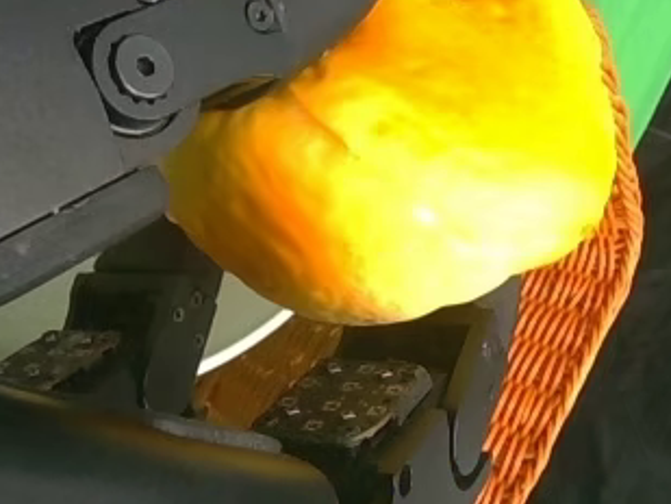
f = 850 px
From where the picture was taken, the point at <53, 198> is about 0.10 m away.
The Euclidean distance from the point at <53, 198> to the point at <235, 398> measures 0.22 m.
The distance between the camera and the point at <235, 398> comes out to 0.32 m.
The Euclidean distance from the point at <556, 331> to the point at <114, 140> measures 0.37 m.
